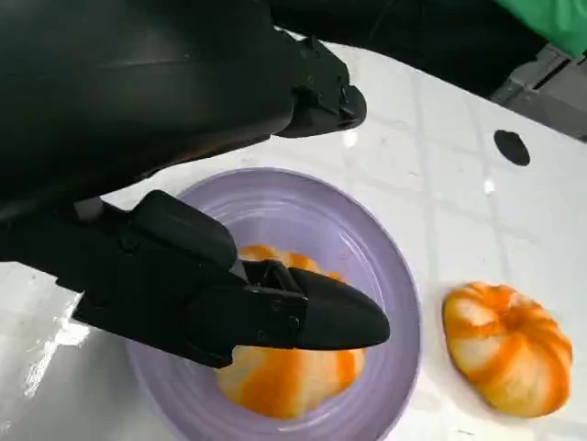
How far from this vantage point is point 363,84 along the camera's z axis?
1.355 ft

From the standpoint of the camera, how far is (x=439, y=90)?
470 millimetres

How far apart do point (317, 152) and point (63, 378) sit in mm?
254

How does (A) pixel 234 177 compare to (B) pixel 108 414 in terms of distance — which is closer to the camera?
(B) pixel 108 414

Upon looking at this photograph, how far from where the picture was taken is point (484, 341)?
0.860 ft

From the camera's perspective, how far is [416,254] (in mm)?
323

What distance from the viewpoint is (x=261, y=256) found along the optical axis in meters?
0.230

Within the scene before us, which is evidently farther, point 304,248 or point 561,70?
point 561,70

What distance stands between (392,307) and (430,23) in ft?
1.703

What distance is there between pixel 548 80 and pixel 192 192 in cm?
70.7

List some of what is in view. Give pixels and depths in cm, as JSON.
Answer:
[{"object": "bread", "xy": [293, 384], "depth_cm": 19.1}, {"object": "plate", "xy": [390, 276], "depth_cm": 28.1}]

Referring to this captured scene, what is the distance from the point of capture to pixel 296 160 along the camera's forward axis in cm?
32.4

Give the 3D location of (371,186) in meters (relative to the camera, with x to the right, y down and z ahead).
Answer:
(0.070, -0.033, 0.343)

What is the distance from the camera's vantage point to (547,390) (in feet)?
0.825

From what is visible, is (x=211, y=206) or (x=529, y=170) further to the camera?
(x=529, y=170)

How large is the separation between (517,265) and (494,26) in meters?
0.435

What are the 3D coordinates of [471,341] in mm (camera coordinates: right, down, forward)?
(129, 89, 267)

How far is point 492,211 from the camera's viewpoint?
39.1 centimetres
